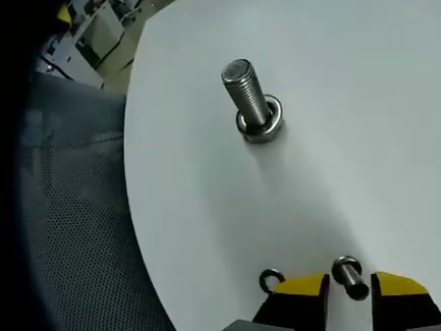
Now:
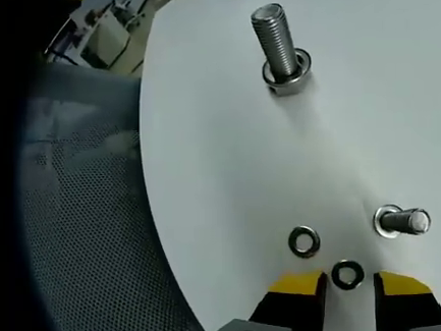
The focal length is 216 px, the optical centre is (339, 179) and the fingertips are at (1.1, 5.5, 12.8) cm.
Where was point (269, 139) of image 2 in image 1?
[243, 185]
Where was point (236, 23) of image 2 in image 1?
[220, 50]
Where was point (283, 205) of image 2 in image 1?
[257, 243]
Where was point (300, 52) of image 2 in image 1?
[273, 100]
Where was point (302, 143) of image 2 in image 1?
[277, 191]
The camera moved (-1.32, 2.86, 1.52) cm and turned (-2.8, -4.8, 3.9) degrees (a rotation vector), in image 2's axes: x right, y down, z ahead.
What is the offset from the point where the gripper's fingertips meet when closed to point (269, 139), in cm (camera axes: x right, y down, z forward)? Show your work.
Match in image 1: (243, 185)
Lens distortion: too large to triangulate
Depth by eye ≈ 14.3 cm
Right of the camera ≈ -4.9 cm
Down from the camera ≈ -2.8 cm
Offset = (right, down, depth) − fingertips = (-4.9, -2.8, 14.3) − (1.1, 5.5, 12.8) = (-6.0, -8.3, 1.5) cm
Between the fingers? no
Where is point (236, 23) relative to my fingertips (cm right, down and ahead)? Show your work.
Match in image 1: (220, 50)
Lens distortion: too large to triangulate
Depth by eye ≈ 17.3 cm
Right of the camera ≈ -11.5 cm
Down from the camera ≈ -17.3 cm
Offset = (right, down, depth) − fingertips = (-11.5, -17.3, 17.3) − (1.1, 5.5, 12.8) = (-12.6, -22.8, 4.5) cm
Between the fingers? no
